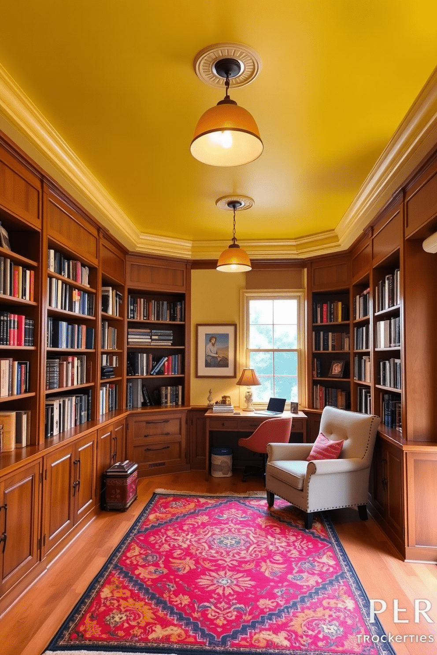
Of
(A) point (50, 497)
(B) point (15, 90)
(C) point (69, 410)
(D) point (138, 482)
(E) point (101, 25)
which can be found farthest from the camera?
(D) point (138, 482)

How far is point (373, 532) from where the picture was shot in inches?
156

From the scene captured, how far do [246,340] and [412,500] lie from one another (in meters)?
3.28

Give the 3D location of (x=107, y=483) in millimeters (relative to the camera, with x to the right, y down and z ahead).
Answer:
(-1098, 1548, 4465)

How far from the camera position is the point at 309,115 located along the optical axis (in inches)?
117

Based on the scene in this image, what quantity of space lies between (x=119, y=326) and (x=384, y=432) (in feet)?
11.1

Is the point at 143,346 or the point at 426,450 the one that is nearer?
the point at 426,450

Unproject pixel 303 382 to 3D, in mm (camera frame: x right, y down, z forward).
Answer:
(1164, 759, 6184)

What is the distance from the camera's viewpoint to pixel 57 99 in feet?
9.07

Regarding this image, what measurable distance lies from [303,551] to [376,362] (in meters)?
2.01

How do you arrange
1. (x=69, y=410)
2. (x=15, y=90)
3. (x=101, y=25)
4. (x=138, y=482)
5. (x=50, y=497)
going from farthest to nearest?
(x=138, y=482)
(x=69, y=410)
(x=50, y=497)
(x=15, y=90)
(x=101, y=25)

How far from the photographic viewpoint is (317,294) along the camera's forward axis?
20.4ft

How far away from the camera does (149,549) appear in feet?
11.7

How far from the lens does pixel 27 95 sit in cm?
273

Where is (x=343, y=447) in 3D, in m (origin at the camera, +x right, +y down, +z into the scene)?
(1.20, 1.15, 4.33)

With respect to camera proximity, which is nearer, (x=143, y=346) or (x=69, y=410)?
(x=69, y=410)

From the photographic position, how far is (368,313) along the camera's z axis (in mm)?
4898

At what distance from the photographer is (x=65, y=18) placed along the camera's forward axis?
2.13 metres

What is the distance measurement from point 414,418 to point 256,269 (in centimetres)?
330

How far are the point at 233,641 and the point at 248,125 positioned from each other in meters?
2.68

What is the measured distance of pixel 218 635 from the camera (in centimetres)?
249

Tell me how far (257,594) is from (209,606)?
337 mm
